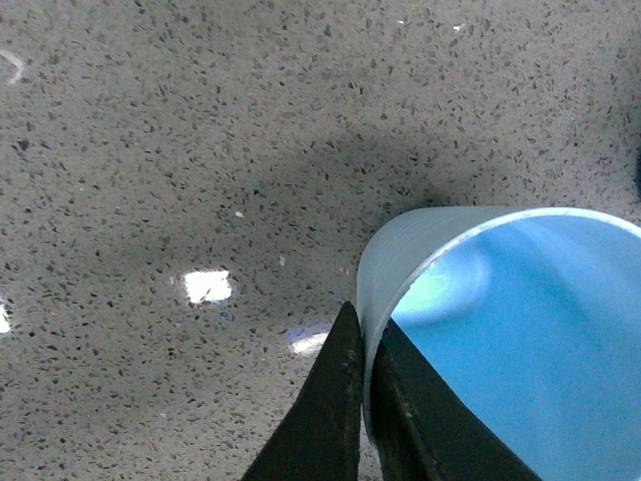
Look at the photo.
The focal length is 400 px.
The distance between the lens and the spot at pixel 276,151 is 6.0 inches.
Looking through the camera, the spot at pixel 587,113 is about 6.6 inches away.
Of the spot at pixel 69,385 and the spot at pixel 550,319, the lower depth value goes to the spot at pixel 550,319.
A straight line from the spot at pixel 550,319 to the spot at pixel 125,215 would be 6.0 inches long.
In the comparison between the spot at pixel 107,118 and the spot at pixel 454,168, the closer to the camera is the spot at pixel 107,118.
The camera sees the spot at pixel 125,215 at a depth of 5.8 inches.
